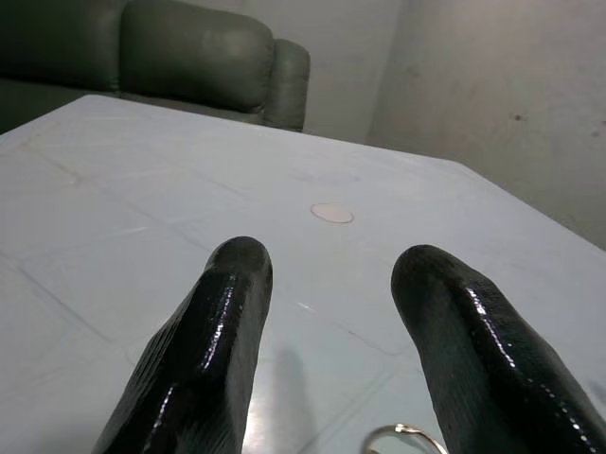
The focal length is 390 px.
Input: Along the viewing direction, how far away is pixel (x=3, y=246)?
Output: About 259 mm
Input: How far from the camera would you say pixel (x=338, y=437) is?
Output: About 184 mm
Input: Report the depth value at pixel (x=45, y=419).
Output: About 163 mm
Input: State how much farther from the camera pixel (x=366, y=245) is than pixel (x=557, y=360).
Output: About 318 mm
Input: I need the actual distance from pixel (x=3, y=246) to pixel (x=366, y=245), not the on-screen one.
Output: About 293 mm
